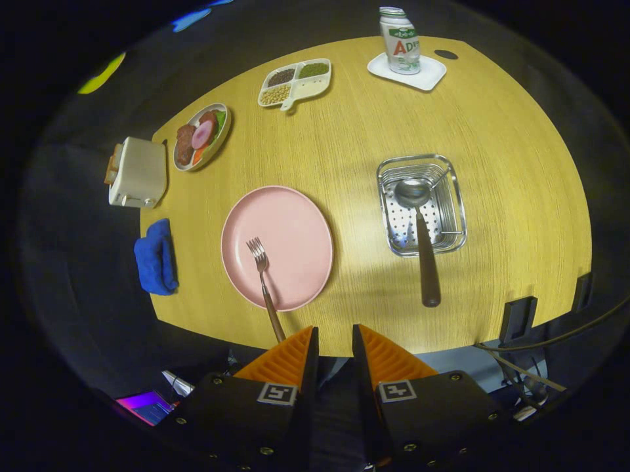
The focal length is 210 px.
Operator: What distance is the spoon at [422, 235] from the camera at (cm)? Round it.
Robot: 17 cm
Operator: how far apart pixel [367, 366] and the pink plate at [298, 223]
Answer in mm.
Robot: 256 mm
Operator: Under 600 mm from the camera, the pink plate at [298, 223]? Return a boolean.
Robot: True
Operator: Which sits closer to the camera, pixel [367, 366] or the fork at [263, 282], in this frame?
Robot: Pixel [367, 366]
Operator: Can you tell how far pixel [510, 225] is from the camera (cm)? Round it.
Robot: 20 cm
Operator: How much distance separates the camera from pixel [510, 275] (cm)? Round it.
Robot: 19 cm
